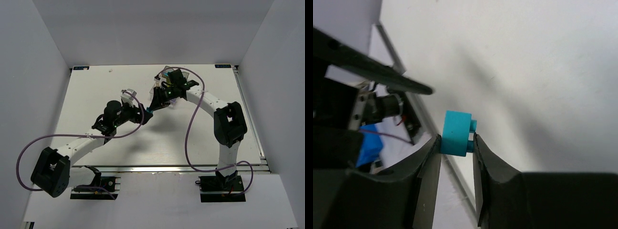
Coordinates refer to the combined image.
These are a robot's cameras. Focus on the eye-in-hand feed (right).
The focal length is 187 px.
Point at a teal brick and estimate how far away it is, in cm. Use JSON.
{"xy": [456, 130], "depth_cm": 13.5}
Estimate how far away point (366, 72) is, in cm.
15.1
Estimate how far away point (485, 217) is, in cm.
6.9
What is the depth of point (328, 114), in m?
0.18
